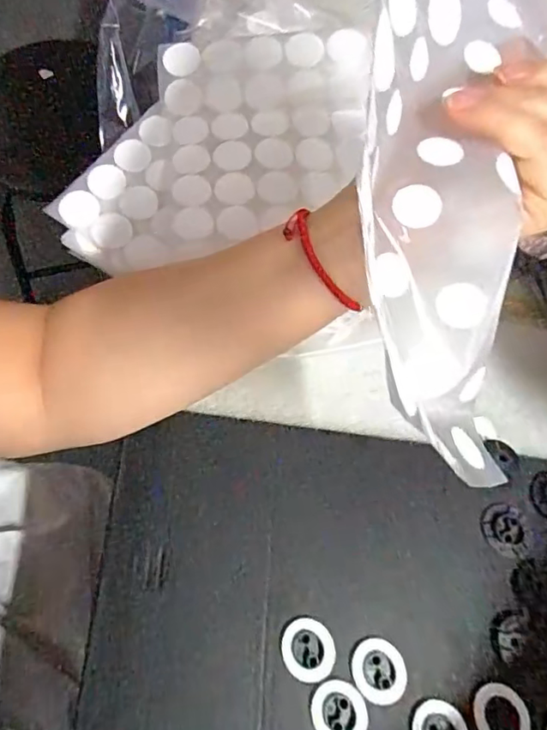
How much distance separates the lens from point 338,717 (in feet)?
1.11

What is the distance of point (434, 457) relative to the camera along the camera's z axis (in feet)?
1.25

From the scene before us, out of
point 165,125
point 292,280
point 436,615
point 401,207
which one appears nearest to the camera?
point 401,207

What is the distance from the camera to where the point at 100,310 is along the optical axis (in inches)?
12.80

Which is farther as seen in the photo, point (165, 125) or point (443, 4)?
point (165, 125)

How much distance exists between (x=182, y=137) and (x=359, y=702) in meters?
0.37

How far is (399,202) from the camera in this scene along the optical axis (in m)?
0.23

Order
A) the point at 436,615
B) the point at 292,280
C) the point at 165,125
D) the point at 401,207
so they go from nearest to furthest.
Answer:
1. the point at 401,207
2. the point at 292,280
3. the point at 436,615
4. the point at 165,125

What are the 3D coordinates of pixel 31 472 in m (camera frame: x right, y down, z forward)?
(-0.241, 0.100, 0.534)

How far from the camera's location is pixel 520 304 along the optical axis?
424 mm

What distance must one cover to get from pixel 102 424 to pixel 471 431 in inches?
8.08

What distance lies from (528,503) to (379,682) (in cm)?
13.6

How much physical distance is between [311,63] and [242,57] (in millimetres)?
54

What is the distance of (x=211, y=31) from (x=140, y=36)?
0.06m

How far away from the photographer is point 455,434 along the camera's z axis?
26.0cm

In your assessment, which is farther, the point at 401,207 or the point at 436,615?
the point at 436,615

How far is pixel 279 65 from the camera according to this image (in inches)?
15.36

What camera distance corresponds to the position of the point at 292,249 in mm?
287

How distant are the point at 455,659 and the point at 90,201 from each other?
1.179ft

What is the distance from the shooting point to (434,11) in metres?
0.23

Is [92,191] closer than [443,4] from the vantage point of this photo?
No

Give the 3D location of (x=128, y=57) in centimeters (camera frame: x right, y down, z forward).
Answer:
(-13.1, -28.1, 43.8)

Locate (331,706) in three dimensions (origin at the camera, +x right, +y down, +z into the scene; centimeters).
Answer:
(2.4, 17.3, 34.1)
